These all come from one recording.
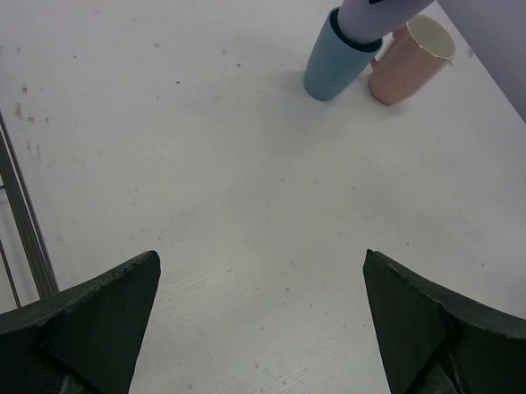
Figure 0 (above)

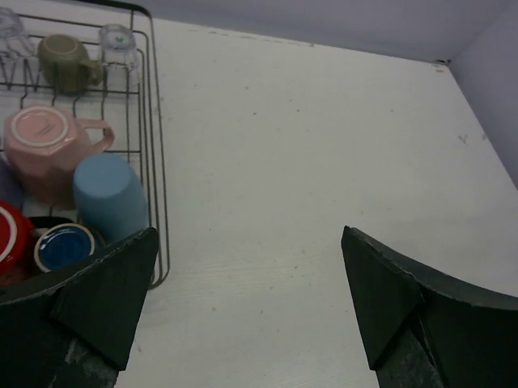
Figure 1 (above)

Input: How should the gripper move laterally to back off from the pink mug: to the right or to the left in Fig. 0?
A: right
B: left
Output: B
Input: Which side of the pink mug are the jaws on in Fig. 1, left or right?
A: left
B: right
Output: B
